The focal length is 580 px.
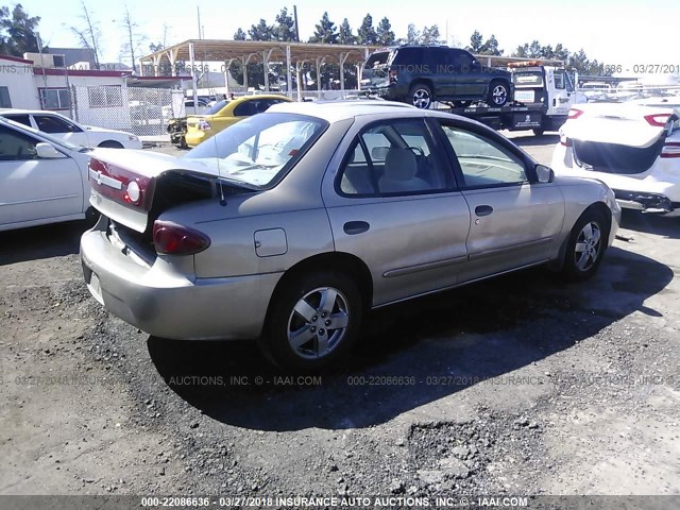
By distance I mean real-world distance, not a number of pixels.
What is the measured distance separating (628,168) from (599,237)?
97.0 inches

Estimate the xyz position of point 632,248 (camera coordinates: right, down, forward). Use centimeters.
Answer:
(331, -8, 651)

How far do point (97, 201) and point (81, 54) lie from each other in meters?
66.0

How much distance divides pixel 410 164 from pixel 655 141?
14.5 ft

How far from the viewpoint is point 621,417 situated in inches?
127

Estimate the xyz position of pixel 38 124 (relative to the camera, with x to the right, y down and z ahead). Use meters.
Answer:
(-6.22, -2.69, 11.91)

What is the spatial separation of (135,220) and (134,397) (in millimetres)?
1041

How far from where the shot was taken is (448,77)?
1830cm

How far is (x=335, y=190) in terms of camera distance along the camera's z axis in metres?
3.55

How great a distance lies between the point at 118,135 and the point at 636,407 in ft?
40.3

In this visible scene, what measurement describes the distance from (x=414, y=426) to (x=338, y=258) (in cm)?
109

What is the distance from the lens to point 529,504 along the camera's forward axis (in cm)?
255

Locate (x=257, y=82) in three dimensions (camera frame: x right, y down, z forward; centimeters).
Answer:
(-991, -2079, 6938)

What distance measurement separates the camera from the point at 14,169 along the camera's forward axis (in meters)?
6.24

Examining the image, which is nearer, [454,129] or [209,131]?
[454,129]

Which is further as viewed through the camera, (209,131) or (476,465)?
(209,131)

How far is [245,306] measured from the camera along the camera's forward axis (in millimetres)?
3219

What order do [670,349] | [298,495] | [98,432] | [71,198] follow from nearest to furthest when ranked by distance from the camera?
1. [298,495]
2. [98,432]
3. [670,349]
4. [71,198]

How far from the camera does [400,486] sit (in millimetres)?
2650

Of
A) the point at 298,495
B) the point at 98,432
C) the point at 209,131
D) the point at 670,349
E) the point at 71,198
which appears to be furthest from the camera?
the point at 209,131

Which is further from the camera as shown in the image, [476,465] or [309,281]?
[309,281]

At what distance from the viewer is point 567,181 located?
496 cm

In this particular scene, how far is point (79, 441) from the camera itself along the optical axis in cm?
298
